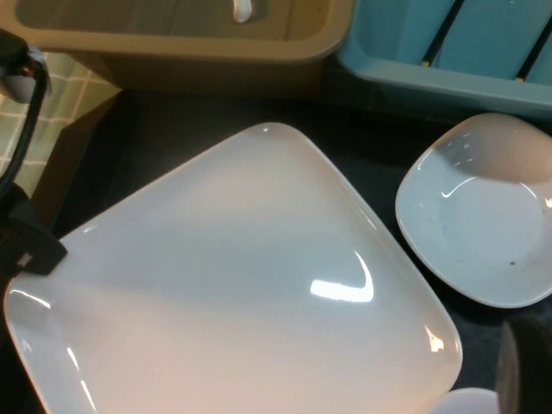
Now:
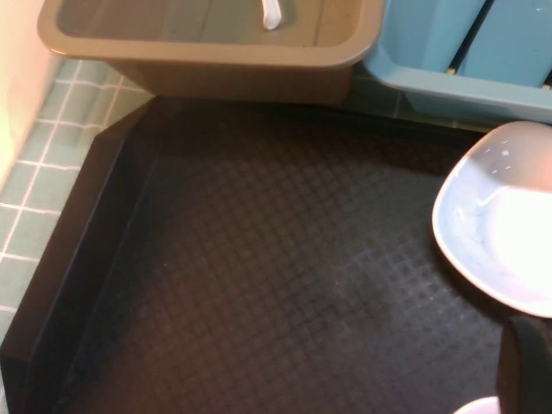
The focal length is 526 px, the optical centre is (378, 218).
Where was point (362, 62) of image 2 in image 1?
[334, 54]
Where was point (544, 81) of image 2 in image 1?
[518, 74]
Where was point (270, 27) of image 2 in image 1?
[240, 20]
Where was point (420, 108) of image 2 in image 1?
[394, 101]
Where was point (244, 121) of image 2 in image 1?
[215, 114]
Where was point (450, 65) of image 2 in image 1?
[424, 57]
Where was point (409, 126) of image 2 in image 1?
[383, 119]
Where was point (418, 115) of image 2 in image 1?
[392, 108]
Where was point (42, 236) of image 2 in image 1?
hidden
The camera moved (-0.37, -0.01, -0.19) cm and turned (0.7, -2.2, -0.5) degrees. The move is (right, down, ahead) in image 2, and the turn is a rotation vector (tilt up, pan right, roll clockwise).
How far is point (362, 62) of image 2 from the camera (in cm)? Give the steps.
Match in image 1: (334, 54)
Lens distortion: small
Without the rotation = (334, 54) rotated by (-0.7, 2.2, 0.5) degrees = (356, 61)
Disparity in x = 356 - 362 = -6 px, too small to triangulate
Depth by eye ~ 33.8 cm
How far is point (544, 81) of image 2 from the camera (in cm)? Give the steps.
Match in image 1: (518, 74)
Lens distortion: small
Without the rotation = (518, 74) rotated by (-0.7, 2.2, 0.5) degrees = (541, 81)
Disparity in x = 541 - 544 = -3 px, too small to triangulate
Depth by eye ~ 41.1 cm
